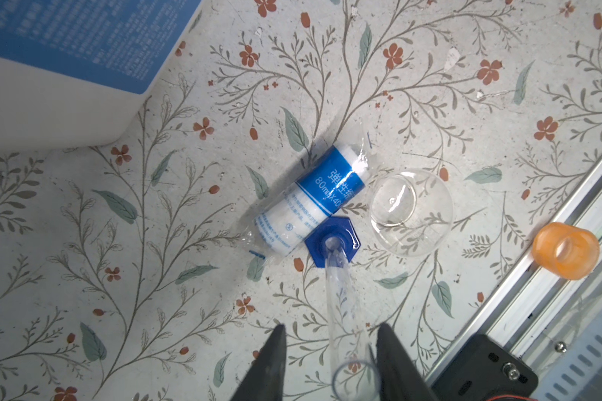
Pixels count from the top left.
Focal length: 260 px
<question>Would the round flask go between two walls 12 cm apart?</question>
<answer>yes</answer>
